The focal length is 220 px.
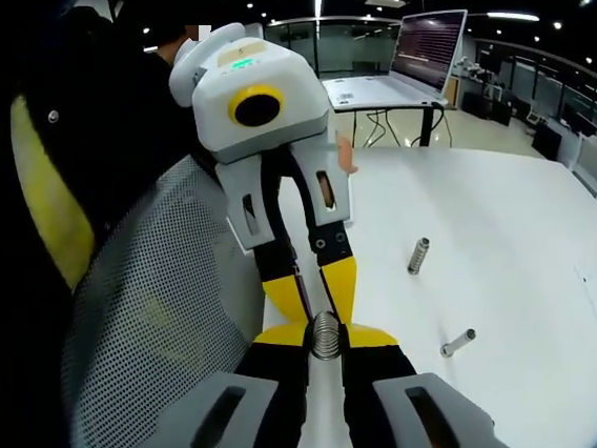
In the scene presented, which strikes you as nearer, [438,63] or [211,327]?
[211,327]

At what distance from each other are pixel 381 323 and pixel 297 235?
0.586 feet

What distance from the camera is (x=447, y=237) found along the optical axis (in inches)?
11.34

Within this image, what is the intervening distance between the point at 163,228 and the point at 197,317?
0.096m

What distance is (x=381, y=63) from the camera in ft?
13.502

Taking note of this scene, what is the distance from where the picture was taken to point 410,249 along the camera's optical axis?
0.934ft

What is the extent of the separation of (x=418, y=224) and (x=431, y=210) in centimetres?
4.8

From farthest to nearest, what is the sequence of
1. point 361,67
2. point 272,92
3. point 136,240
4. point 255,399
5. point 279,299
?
point 361,67
point 136,240
point 279,299
point 272,92
point 255,399

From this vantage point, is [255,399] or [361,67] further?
[361,67]

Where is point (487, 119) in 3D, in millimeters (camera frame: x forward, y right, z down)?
(2916, 3745, -2190)

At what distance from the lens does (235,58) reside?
0.273 ft

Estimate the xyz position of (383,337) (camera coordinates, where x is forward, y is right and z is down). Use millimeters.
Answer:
(84, 36, 50)

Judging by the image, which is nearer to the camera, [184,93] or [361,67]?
[184,93]

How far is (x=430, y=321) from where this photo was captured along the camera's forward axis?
0.674ft

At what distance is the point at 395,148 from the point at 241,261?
465mm

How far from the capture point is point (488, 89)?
8.528 ft

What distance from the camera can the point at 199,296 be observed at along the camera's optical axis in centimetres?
21.2

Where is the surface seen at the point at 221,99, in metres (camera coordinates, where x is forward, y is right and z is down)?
(0.088, -0.038, -0.058)

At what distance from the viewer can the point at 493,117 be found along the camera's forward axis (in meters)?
2.811

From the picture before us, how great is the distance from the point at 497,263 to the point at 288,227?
13.43 inches

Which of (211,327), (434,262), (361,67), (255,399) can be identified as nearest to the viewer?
(255,399)

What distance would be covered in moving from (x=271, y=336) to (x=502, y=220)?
1.449 feet

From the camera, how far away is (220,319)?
8.77 inches
